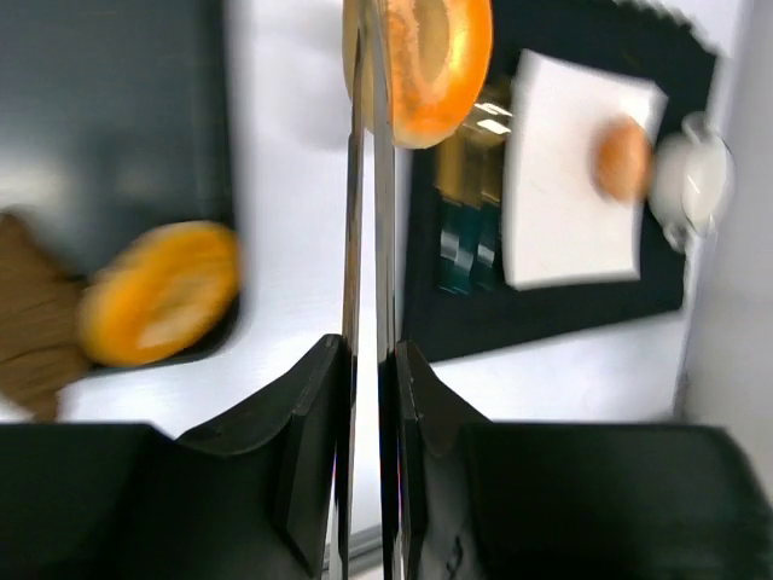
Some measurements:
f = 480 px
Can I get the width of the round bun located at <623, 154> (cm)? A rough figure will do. 5
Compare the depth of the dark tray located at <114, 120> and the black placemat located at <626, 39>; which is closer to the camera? dark tray
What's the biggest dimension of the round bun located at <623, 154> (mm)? 82
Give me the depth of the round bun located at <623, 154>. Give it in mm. 466
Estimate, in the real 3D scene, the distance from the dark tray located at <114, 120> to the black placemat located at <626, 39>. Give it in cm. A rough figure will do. 51
